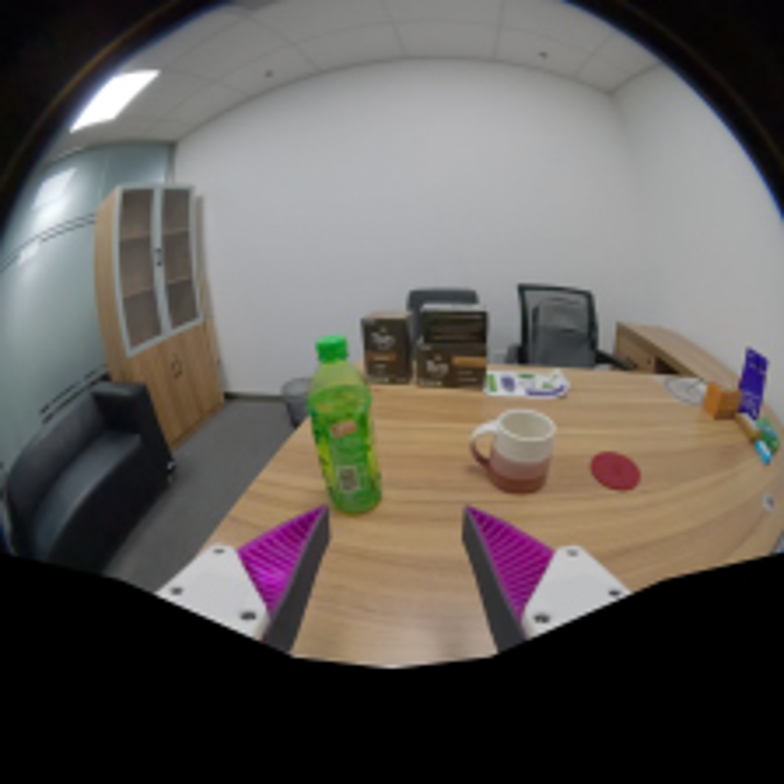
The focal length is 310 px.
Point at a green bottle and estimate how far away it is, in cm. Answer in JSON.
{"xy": [337, 400], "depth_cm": 27.0}
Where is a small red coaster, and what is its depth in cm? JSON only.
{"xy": [617, 470], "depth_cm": 33.6}
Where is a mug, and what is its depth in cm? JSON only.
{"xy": [519, 453], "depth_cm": 31.5}
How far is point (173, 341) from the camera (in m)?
1.756
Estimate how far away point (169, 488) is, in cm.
138.6
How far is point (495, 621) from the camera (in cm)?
7.3
